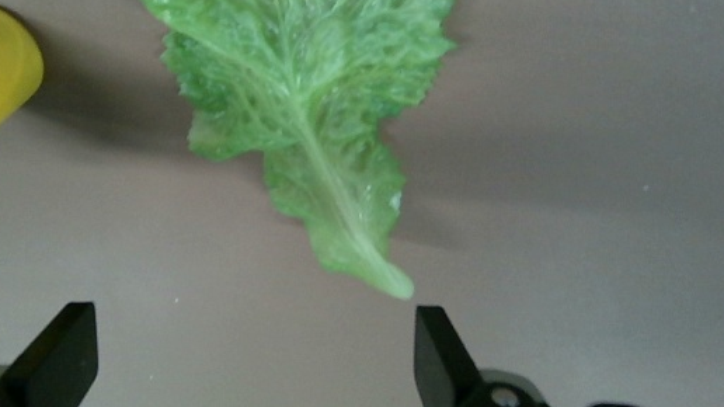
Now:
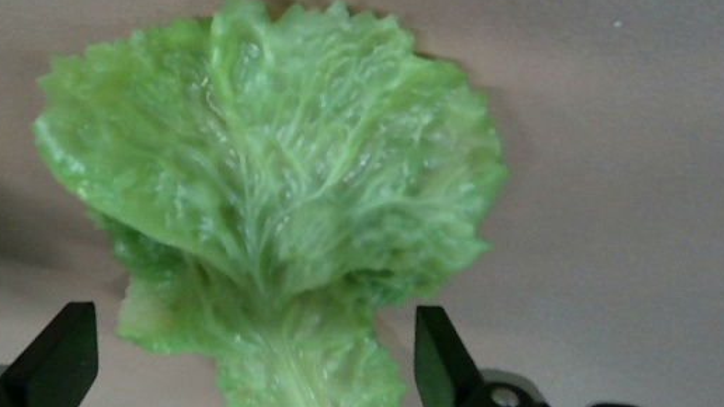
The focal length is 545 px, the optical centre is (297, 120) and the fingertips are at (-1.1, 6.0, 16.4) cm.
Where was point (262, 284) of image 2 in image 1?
[295, 84]
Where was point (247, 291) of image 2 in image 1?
[284, 94]
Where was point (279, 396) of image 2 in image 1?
[311, 181]
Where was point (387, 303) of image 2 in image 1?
[387, 114]
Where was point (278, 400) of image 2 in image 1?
[310, 185]
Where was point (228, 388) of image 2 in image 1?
[273, 184]
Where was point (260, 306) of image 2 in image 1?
[294, 104]
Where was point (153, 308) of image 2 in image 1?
[213, 131]
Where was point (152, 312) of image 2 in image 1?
[213, 134]
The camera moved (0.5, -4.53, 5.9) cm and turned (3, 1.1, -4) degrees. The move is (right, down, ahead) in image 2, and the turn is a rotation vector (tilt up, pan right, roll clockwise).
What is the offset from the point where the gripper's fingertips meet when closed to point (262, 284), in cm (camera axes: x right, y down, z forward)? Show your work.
Match in image 1: (295, 84)
Lens distortion: small
Corrected for the turn = (295, 84) rotated by (-3, -1.1, 4) degrees = (286, 112)
Disparity in y = 112 - 284 = -172 px
Pixels from centre = 112 - 120 = -8 px
Depth = (focal length * move down - pixels from centre * move ahead) / disparity = (545 * (-4.53) - (-8) * 5.9) / (-172) = (-2468.85 - (-47.2)) / (-172) = -2421.65 / (-172) = 14.1 cm
Right of the camera = (x - centre x) * depth / focal length = (262 - 297) * 14.1 / 545 = -0.9 cm
Down from the camera = (y - centre y) * depth / focal length = (284 - 120) * 14.1 / 545 = 4.2 cm
From the fingertips = (right, down, depth) - fingertips = (-0.9, 4.2, 14.1) - (-1.1, 6.0, 16.4) = (0.2, -1.8, -2.3) cm
Between the fingers? no
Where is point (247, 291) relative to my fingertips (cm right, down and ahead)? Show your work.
Match in image 1: (284, 94)
Lens distortion: small
Corrected for the turn = (284, 94) rotated by (-3, -1.1, 4) degrees = (274, 121)
Disparity in y = 121 - 291 = -170 px
Pixels from centre = 121 - 120 = 1 px
Depth = (focal length * move down - pixels from centre * move ahead) / disparity = (545 * (-4.53) - 1 * 5.9) / (-170) = (-2468.85 - 5.9) / (-170) = -2474.75 / (-170) = 14.6 cm
Right of the camera = (x - centre x) * depth / focal length = (247 - 297) * 14.6 / 545 = -1.3 cm
Down from the camera = (y - centre y) * depth / focal length = (291 - 120) * 14.6 / 545 = 4.6 cm
From the fingertips = (right, down, depth) - fingertips = (-1.3, 4.6, 14.6) - (-1.1, 6.0, 16.4) = (-0.2, -1.4, -1.8) cm
Between the fingers? maybe
